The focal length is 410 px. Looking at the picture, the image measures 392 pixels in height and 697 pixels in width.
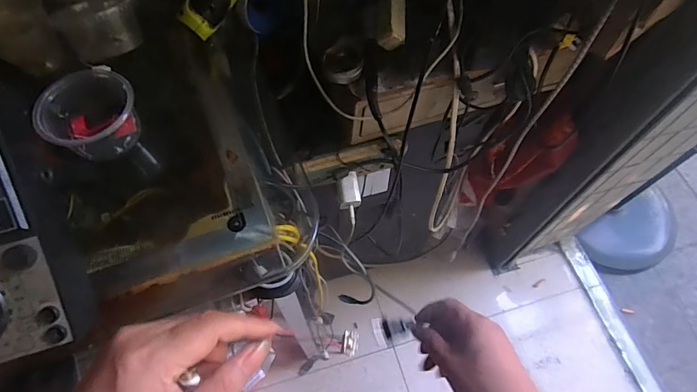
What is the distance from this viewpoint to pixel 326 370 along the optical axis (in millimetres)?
1004

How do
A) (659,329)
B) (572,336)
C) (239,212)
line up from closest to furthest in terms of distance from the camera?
1. (239,212)
2. (572,336)
3. (659,329)

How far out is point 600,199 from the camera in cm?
95.5

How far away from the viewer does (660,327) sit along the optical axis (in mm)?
1298

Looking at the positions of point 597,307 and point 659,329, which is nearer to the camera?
point 597,307

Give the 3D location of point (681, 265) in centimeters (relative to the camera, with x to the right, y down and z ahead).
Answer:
(115.2, 24.4, 141.3)

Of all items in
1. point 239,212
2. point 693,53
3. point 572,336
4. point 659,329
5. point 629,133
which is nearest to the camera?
point 239,212

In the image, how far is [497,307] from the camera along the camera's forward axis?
1.151 meters

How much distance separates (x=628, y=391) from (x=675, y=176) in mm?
921

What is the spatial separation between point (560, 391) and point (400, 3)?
102.3 centimetres

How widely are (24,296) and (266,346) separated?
15.2 cm

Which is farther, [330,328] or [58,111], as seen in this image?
[330,328]

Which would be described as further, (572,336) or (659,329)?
(659,329)

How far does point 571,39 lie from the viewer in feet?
1.635

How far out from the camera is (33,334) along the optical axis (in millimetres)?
250

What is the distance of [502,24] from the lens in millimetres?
444

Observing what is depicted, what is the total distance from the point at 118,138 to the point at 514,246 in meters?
0.930

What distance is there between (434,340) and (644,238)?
4.724ft

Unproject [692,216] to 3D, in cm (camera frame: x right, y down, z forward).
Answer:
(128.9, 7.9, 154.1)

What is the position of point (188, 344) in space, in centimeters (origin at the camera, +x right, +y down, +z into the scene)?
(-9.2, 8.6, 23.0)

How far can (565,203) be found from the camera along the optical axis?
82.0cm

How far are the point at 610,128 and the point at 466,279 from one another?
64.4 cm

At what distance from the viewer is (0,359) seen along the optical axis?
0.246 meters
